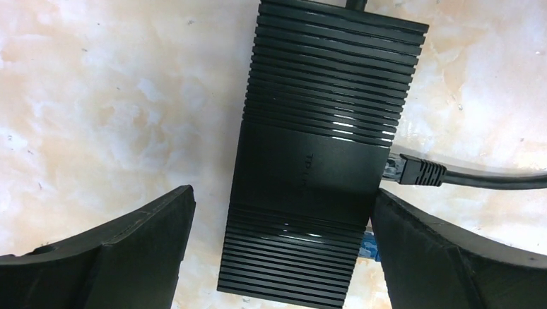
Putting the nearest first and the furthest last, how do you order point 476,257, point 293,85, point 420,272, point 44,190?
point 476,257, point 420,272, point 293,85, point 44,190

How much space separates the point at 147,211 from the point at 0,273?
6.0 centimetres

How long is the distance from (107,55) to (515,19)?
19.2 cm

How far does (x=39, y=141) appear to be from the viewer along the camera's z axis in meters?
0.165

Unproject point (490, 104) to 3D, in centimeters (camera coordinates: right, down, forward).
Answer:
(10.7, -2.5, 14.7)

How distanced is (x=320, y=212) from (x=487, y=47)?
11.0cm

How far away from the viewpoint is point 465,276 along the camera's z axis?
0.234ft

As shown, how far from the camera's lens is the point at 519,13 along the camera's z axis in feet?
0.443

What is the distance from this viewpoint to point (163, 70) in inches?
5.93

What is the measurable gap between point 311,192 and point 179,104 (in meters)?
0.079

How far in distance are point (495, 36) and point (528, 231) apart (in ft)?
0.360

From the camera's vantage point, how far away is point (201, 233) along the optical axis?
17.6cm

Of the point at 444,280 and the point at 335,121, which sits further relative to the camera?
the point at 335,121

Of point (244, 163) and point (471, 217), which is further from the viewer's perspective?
point (471, 217)

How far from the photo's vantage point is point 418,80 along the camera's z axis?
0.145m

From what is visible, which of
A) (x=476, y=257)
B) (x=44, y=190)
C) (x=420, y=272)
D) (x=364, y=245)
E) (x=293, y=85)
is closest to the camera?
(x=476, y=257)

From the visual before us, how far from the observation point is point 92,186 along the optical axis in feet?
0.561

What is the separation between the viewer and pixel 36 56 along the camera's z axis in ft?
0.497

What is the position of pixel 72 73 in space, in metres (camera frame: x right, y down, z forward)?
(-0.100, -0.041, 0.153)

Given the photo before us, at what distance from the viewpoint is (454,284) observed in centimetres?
7.6

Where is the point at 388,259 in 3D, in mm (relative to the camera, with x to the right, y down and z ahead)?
(47, 43, 123)

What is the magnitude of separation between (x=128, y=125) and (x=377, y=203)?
130 millimetres

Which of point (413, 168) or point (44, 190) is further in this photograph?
point (44, 190)
